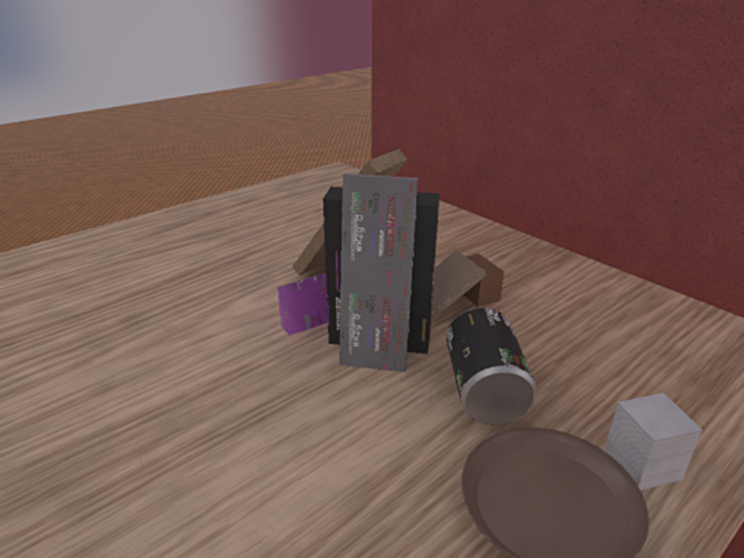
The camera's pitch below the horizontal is 30°.
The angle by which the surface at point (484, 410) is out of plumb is 0°.
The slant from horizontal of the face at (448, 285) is 31°.
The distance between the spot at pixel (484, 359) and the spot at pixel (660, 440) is 6.4 inches.
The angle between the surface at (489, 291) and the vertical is 0°.
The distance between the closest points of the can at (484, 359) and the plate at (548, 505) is 0.8 inches.
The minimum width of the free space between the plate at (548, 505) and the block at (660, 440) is 0.3 inches.
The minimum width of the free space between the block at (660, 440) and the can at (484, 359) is 2.8 inches.
